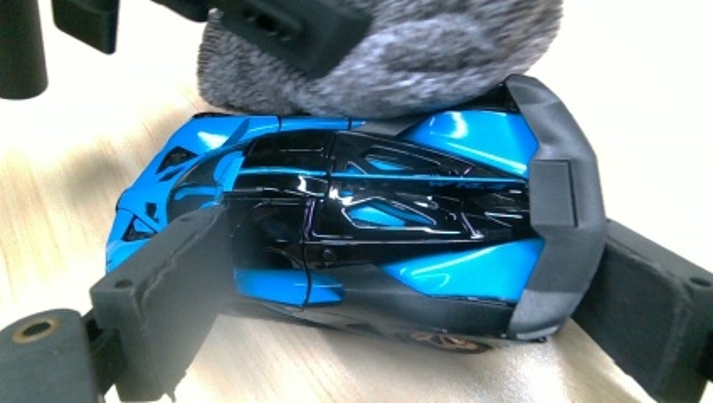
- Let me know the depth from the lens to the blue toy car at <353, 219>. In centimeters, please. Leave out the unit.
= 8.0
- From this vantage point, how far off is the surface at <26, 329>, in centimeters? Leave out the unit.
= 5.9
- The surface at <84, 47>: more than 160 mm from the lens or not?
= yes
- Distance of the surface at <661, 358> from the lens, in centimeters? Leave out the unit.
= 6.2
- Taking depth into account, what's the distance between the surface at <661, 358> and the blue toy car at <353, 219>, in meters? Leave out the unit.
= 0.060
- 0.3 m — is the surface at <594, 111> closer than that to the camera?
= yes
